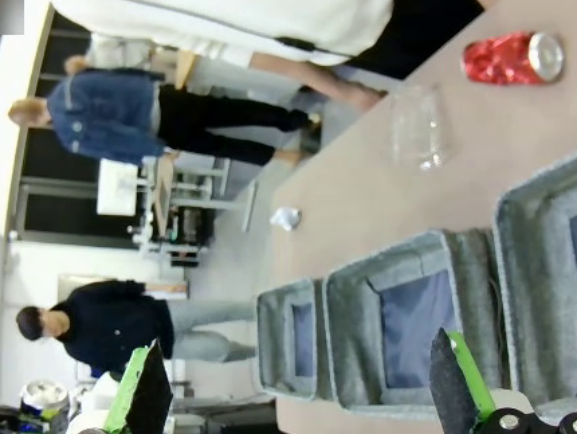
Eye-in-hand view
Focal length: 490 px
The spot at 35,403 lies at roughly 0.41 m from the camera.
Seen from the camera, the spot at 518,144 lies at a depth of 0.53 m.
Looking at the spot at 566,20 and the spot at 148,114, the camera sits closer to the spot at 566,20.
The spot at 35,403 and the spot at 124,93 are 2.03 m apart.
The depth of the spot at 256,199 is 3.97 m.
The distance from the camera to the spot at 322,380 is 0.79 m.
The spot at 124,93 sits 2.21 m from the camera.
